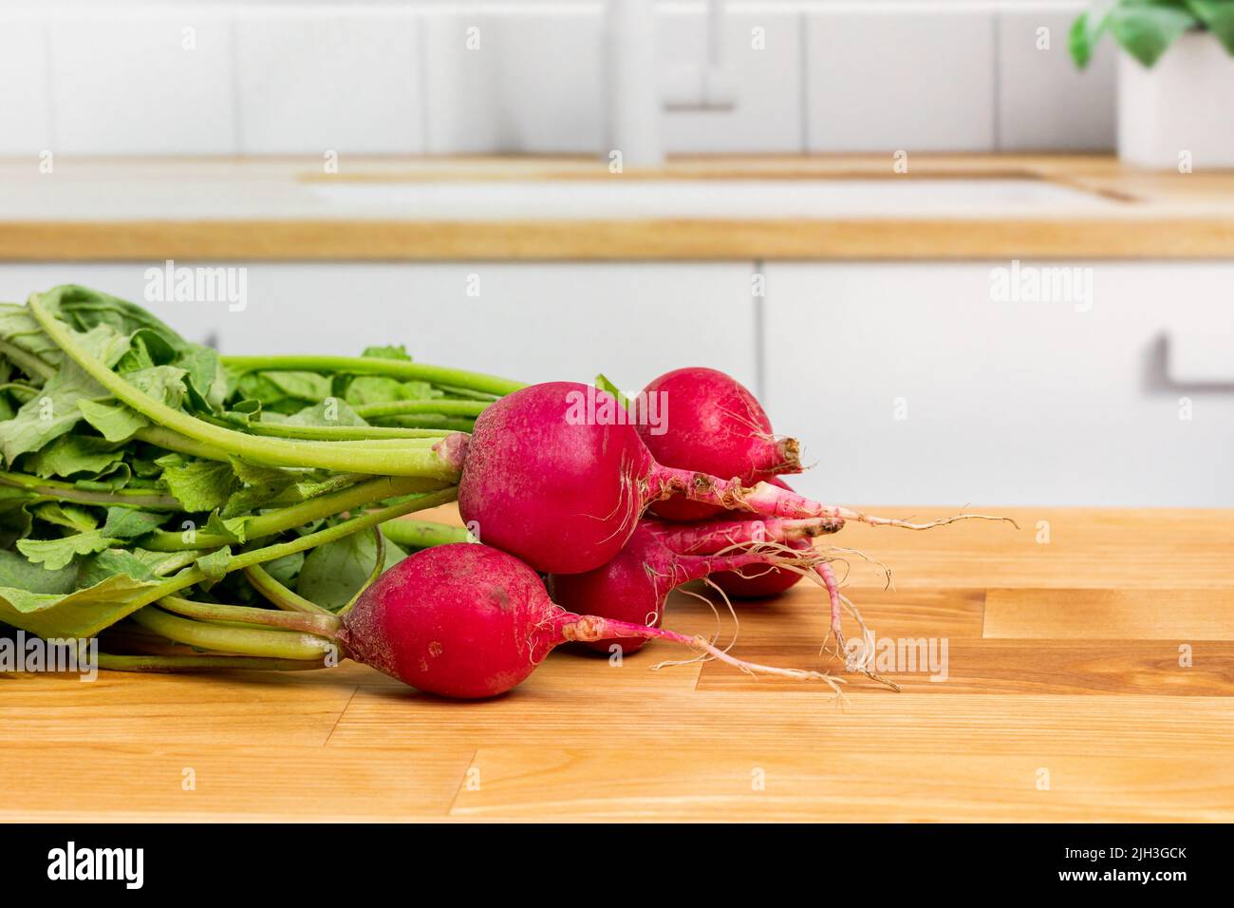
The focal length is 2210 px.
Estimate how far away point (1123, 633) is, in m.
0.49
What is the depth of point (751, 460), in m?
0.51
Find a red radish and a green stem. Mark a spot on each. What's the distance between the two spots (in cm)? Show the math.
Red radish: pixel (588, 481), depth ≈ 45.5 cm
Green stem: pixel (243, 440), depth ≈ 46.5 cm
Offset in the image plane ≈ 7.3 cm
Depth offset = 46.5 - 45.5 = 1.0 cm
Distance = √(offset in the image plane² + depth offset²) = √(7.3² + 1.0²) = 7.4 cm
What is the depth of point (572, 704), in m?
0.46
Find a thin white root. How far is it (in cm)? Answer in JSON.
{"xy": [920, 526], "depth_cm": 50.2}
